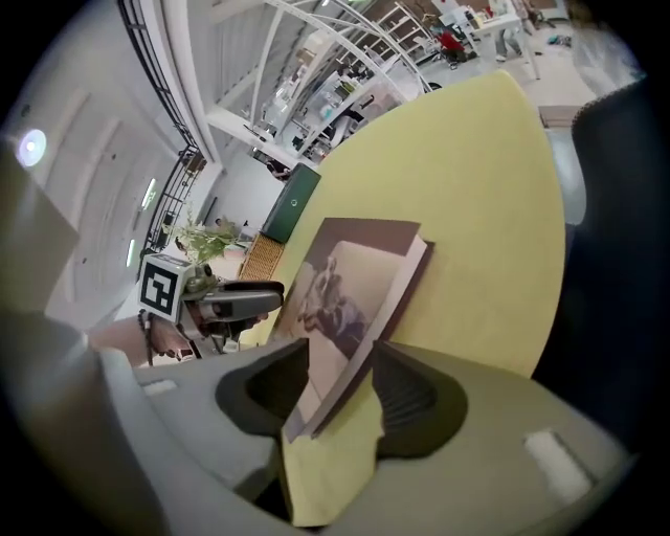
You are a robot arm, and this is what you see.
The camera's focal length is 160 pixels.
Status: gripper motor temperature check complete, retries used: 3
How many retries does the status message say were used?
The status message says 3 retries were used.
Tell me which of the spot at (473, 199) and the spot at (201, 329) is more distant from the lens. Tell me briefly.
My answer is the spot at (201, 329).
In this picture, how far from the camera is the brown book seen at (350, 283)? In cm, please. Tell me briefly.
15.0 cm.
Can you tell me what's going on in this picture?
A gripper's dark jaws are positioned around a book on a yellow table, with another handheld device nearby and a busy, workshop-like space in the background.
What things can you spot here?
Book, yellow table, green box, wicker basket, plant, marker cube, gripper jaws
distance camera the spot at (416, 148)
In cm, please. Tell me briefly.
Estimated at 17.8 cm.
